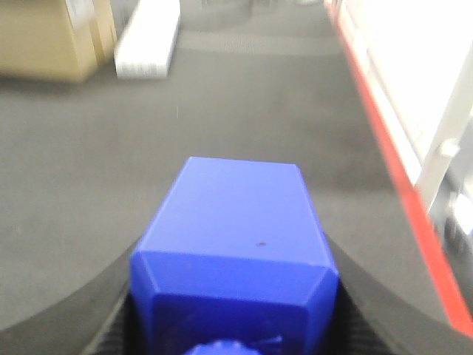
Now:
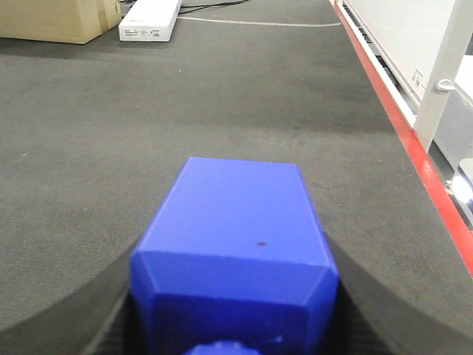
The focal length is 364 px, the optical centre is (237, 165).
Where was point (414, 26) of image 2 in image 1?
[416, 73]
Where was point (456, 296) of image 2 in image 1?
out of view
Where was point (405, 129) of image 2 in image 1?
[407, 186]
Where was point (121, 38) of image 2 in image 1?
[118, 74]
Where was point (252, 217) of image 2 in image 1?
moved
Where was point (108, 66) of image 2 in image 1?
[104, 110]
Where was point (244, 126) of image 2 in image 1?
hidden
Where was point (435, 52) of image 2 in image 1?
[438, 111]
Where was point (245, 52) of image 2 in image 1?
[244, 87]
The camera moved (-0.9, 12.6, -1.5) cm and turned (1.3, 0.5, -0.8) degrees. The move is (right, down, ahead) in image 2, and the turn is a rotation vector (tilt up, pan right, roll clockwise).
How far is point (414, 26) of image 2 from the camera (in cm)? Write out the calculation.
In image 1: (416, 73)
Lens distortion: small
Without the rotation = (416, 73) rotated by (-1.3, -0.5, 0.8) degrees = (412, 85)
Shift in y = 85 - 26 = 59 px
Pixels from centre = 85 - 165 = -80 px
Depth = (focal length * move down - pixels from centre * move ahead) / shift = (364 * 12.6 - (-80) * (-1.5)) / 59 = (4586.4 - 120) / 59 = 4466.4 / 59 = 75.7 cm
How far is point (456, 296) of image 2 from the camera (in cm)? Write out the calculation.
In image 1: out of view, so can't triangulate
Depth ≈ 39.1 cm
